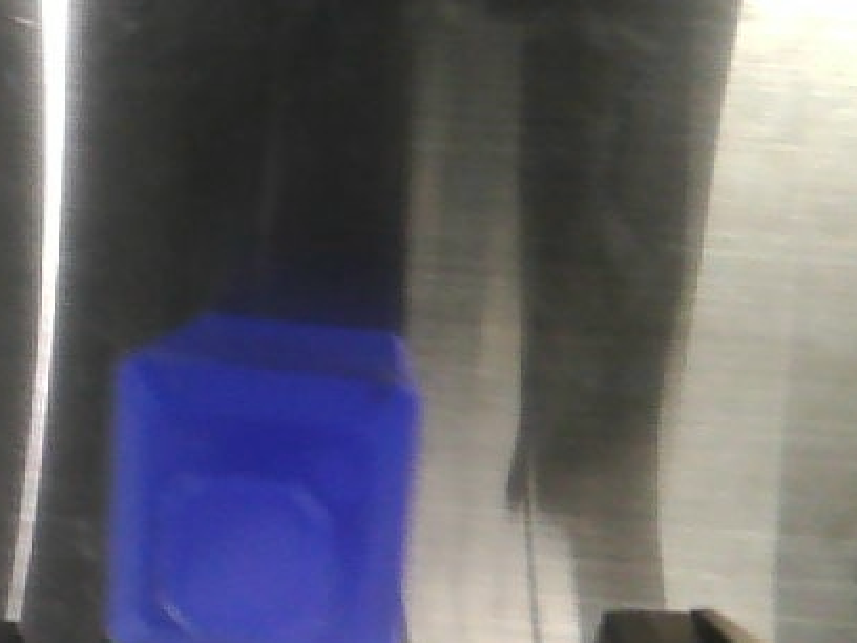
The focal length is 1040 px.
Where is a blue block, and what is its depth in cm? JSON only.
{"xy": [265, 436], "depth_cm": 15.1}
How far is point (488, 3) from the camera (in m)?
0.210
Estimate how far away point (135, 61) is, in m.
0.217
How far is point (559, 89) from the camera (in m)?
0.211
